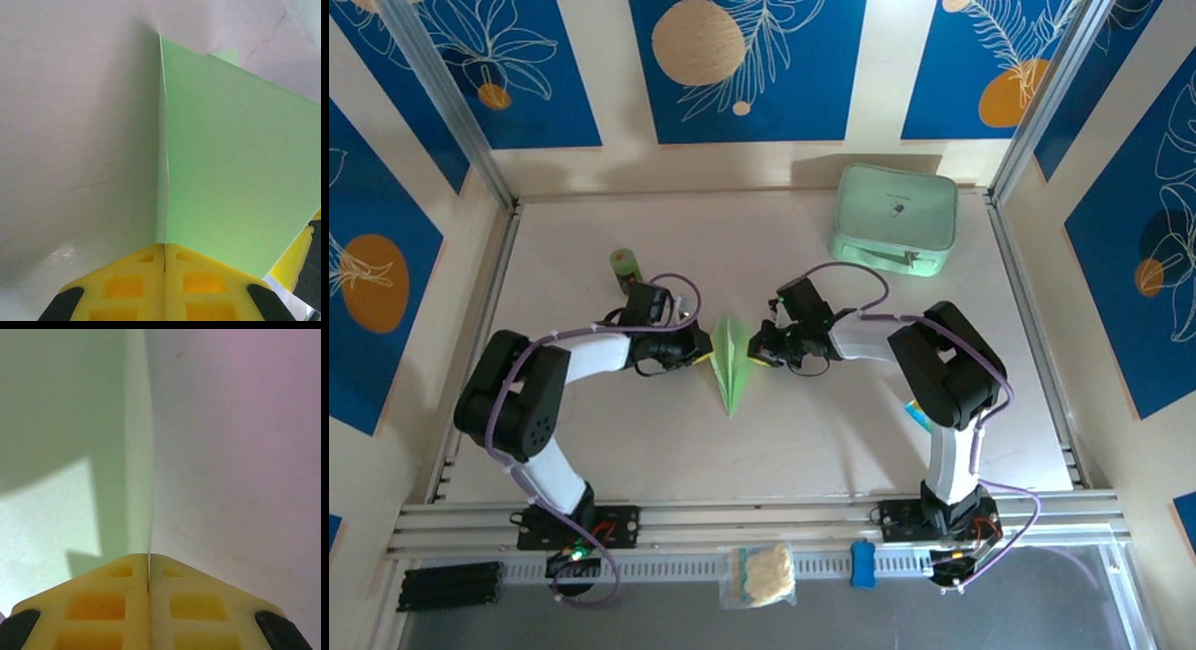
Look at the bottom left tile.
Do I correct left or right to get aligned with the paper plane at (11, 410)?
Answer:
left
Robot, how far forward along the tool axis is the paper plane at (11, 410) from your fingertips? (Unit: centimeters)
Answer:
2.6
